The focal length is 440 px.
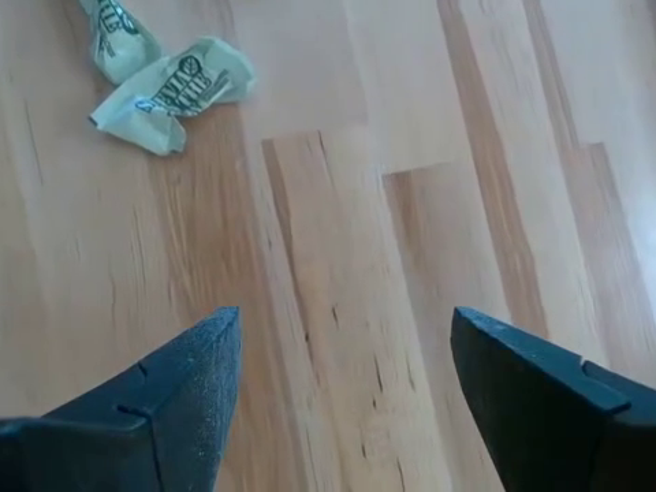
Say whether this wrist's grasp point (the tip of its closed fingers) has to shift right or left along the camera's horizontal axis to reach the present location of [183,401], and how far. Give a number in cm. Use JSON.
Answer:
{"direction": "left", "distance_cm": 2.8}

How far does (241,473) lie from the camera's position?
0.539ft

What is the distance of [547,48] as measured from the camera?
0.211 metres

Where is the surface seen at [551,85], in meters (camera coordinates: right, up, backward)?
(0.104, 0.075, -0.210)

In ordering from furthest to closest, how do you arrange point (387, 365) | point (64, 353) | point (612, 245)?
point (612, 245) > point (387, 365) > point (64, 353)

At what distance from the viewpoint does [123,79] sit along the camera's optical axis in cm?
15.9

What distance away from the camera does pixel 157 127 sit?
0.158 metres

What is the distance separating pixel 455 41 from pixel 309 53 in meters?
0.068

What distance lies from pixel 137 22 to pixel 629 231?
0.765ft

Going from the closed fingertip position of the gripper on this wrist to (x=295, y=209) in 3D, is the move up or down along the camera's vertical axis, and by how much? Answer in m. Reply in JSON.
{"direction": "up", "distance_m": 0.033}

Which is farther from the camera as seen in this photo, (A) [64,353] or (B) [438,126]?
(B) [438,126]

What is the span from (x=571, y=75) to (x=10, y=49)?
0.238m

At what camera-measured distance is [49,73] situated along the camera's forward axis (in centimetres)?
15.6

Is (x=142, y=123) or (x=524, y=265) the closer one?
(x=142, y=123)

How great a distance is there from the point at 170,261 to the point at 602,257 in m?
0.193

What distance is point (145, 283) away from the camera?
0.160 metres

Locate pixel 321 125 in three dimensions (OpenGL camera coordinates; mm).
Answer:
(-3, 49, -181)

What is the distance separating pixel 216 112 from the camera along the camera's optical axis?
170 mm

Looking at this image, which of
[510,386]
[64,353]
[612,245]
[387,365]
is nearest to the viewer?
[510,386]

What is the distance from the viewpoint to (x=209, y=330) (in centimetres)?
9.0

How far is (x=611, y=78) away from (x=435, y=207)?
115 millimetres

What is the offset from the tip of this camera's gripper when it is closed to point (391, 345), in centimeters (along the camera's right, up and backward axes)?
(2.1, -2.2, -7.3)

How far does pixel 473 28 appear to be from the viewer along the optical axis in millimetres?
202

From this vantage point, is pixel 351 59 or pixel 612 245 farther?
pixel 612 245

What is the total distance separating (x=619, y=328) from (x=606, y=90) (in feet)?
0.372

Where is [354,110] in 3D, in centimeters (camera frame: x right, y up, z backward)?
(1.1, 5.7, -18.5)

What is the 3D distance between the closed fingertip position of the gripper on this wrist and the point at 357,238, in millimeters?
76
